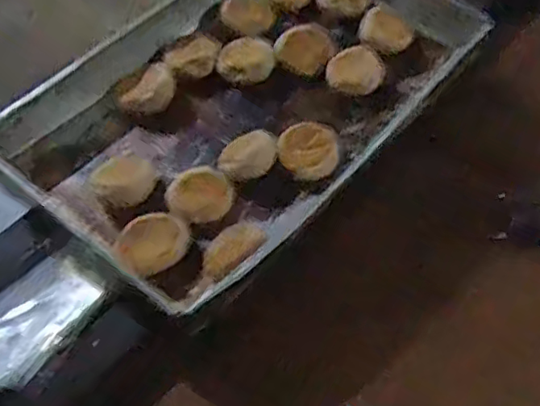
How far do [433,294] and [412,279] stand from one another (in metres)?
0.035

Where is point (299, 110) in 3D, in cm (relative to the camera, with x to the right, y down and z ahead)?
(4.7, -13.3, 87.4)

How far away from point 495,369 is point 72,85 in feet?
2.263

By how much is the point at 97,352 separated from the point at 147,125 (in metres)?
0.333

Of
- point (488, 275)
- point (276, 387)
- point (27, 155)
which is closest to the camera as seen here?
point (276, 387)

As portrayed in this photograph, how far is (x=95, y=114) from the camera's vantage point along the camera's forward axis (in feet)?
2.943

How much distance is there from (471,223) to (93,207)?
19.85 inches

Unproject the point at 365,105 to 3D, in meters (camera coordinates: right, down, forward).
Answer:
(0.145, -0.143, 0.874)

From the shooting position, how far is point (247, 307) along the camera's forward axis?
2.311 ft

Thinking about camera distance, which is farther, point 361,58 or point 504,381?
point 361,58

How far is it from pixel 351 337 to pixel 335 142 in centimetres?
26.4

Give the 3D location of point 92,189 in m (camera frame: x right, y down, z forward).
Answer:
(-0.227, -0.014, 0.818)

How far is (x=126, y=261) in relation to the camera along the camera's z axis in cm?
70.5

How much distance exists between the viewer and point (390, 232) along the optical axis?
29.91 inches

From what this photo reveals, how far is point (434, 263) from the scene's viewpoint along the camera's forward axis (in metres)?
0.762

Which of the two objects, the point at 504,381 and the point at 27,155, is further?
the point at 27,155

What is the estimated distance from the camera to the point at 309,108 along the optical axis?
873 millimetres

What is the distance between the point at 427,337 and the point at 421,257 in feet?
0.357

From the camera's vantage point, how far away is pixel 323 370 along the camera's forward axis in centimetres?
67.7

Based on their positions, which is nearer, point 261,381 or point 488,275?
point 261,381

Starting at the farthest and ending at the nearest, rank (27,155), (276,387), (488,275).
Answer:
(27,155)
(488,275)
(276,387)

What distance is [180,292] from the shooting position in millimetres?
710

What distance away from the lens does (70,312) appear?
2.342 feet
